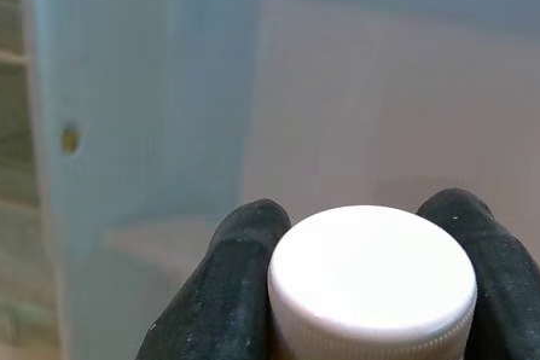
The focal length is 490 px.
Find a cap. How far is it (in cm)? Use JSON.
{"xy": [373, 288], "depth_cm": 6.2}
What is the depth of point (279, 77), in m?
0.256
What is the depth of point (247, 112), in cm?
27.2
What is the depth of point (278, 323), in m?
0.063
